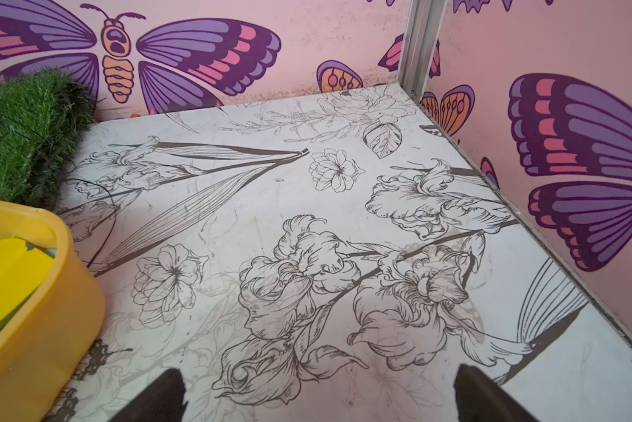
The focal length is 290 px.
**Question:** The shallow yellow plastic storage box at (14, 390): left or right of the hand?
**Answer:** left

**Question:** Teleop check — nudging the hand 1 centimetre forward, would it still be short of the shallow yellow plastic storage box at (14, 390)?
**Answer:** yes

